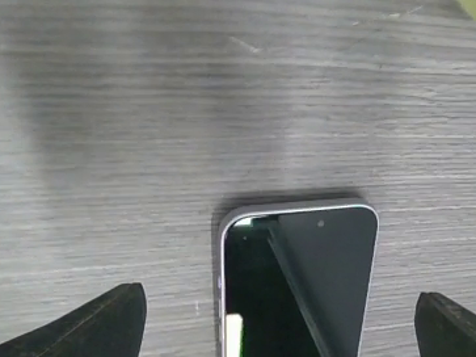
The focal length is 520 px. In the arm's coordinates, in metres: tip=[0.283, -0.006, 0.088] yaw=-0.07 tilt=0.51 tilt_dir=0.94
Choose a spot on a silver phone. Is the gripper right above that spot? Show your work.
Silver phone: pixel (294, 265)
Going straight down, the gripper lands at: (230, 207)
Gap right in the picture ≈ 0.027 m
Gap up in the picture ≈ -0.030 m
Picture right, in the arm's axes = (cos(yaw), sin(yaw)) = (cos(-0.07), sin(-0.07)) = (0.998, -0.070)
Picture up, in the arm's axes = (-sin(yaw), cos(yaw)) = (0.070, 0.998)
Move = gap right * picture right + gap up * picture up = 0.027 * (0.998, -0.070) + (-0.030) * (0.070, 0.998) = (0.025, -0.032) m
New position = tip + move = (0.283, -0.006) + (0.025, -0.032) = (0.308, -0.038) m
Length of the move = sqrt(0.025^2 + (-0.032)^2) = 0.041 m
Lined up (within 0.02 m)? 0.041 >= 0.02, so no
